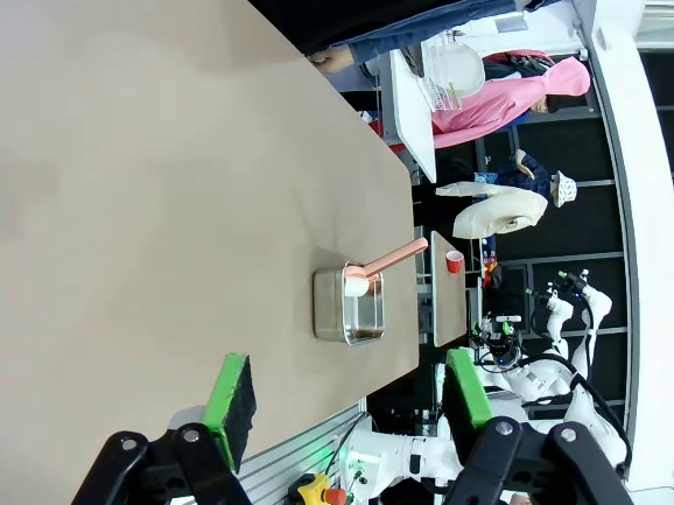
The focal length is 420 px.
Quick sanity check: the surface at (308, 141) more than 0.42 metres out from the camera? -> yes
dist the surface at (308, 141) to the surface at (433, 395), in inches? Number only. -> 64.8
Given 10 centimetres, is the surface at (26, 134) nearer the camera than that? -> no
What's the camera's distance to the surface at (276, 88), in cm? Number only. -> 57.8
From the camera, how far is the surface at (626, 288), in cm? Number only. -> 393.9
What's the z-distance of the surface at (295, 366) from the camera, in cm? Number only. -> 56.7
